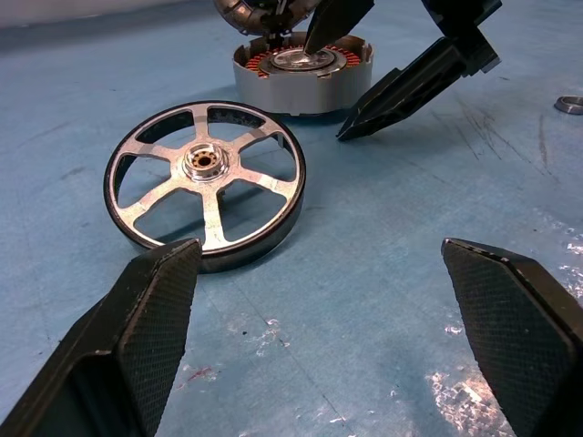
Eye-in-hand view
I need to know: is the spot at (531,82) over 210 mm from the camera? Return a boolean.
True
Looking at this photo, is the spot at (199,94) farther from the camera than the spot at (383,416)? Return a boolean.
True
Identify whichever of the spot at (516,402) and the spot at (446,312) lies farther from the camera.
spot at (446,312)
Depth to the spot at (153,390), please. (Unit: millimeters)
71
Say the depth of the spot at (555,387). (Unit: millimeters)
61
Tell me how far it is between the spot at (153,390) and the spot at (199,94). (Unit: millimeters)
247
